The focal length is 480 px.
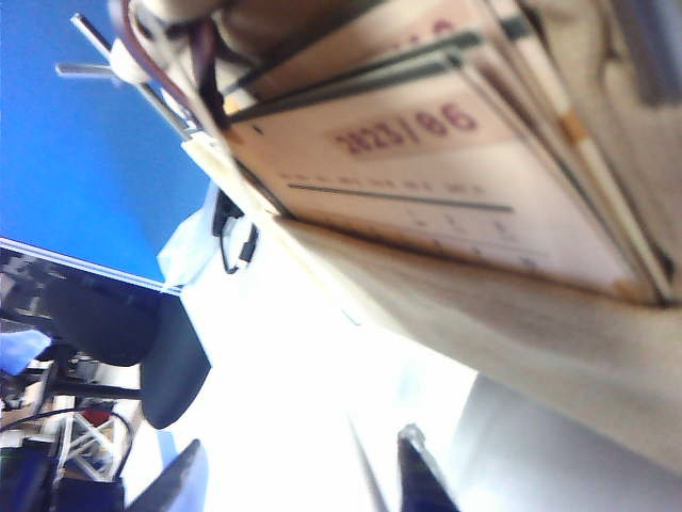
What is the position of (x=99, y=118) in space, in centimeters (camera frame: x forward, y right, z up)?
(49.5, -25.1, 13.8)

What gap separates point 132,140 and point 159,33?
0.44 metres

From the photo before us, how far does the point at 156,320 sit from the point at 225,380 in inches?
59.40

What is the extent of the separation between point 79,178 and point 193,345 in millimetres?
1032

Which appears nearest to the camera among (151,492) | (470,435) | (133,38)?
(151,492)

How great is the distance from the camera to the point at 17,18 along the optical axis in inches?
17.44

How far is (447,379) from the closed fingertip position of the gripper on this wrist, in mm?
115

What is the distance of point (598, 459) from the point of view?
14.2 centimetres

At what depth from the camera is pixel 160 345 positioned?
1676 millimetres

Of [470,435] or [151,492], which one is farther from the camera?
[470,435]

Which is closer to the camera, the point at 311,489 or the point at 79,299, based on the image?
the point at 311,489

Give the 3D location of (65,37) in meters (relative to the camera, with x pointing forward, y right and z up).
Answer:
(0.465, -0.270, 0.207)

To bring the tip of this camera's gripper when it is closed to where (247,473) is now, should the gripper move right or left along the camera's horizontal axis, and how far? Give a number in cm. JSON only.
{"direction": "left", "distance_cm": 5.4}

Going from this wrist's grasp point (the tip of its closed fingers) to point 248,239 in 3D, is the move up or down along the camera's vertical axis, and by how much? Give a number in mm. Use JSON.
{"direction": "up", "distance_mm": 50}

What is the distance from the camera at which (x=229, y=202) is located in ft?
1.62

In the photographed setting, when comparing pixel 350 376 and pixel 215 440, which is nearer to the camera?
pixel 350 376

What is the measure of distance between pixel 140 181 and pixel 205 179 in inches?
2.72

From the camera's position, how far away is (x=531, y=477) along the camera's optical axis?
0.16 metres

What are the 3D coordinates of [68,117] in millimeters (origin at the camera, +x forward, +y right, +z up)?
(482, -275, 135)

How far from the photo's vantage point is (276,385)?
312 mm

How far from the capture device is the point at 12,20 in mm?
441

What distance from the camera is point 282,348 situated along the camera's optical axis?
32.2 centimetres

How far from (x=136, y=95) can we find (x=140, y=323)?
4.512 ft

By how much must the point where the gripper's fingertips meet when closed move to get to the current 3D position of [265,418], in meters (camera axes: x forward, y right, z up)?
(0.214, -0.043, -0.067)

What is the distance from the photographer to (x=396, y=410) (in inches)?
8.49

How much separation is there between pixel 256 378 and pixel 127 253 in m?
0.28

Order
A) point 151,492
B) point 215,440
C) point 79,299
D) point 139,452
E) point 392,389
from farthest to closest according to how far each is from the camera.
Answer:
point 79,299 > point 139,452 > point 215,440 > point 392,389 > point 151,492
